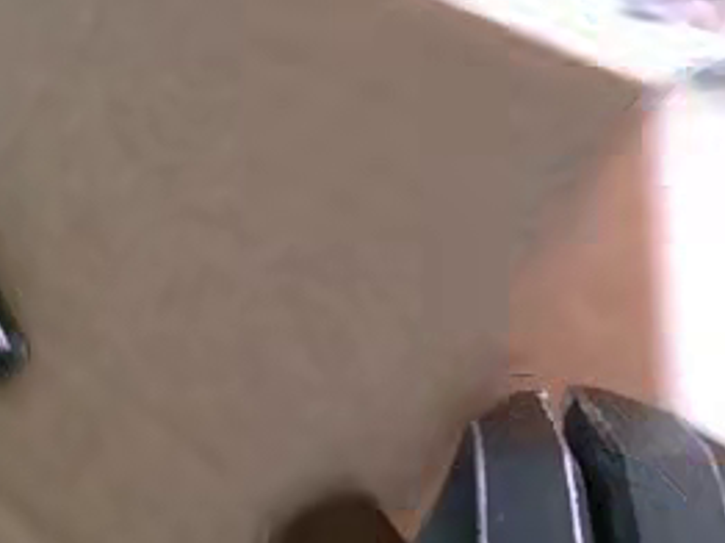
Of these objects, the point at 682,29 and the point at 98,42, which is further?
the point at 682,29

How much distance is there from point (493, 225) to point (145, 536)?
0.141 feet

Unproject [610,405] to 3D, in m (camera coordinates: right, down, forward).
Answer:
(0.022, 0.012, 0.097)

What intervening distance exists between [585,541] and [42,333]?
6.4cm

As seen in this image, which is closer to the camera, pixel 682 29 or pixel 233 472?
pixel 233 472

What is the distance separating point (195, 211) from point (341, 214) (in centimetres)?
1.7

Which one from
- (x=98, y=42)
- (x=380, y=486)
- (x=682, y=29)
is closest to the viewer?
(x=380, y=486)

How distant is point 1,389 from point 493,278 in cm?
5.3

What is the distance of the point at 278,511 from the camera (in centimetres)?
9.7

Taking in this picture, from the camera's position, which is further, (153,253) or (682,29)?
(682,29)

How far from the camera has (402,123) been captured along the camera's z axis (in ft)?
0.335

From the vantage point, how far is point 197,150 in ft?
0.369

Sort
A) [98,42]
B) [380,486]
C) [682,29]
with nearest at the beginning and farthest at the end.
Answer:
[380,486], [98,42], [682,29]

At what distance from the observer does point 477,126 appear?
0.099 meters

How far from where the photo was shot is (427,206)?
0.098m

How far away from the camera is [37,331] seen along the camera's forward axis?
11.3 centimetres

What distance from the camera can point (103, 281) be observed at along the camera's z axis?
0.368 ft

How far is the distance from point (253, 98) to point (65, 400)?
35 millimetres

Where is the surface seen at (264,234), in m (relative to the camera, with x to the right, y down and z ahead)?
(-0.009, -0.003, 0.106)

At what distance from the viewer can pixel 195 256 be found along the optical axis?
109 millimetres

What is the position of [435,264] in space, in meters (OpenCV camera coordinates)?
(0.006, 0.000, 0.096)

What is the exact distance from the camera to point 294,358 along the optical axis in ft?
0.330
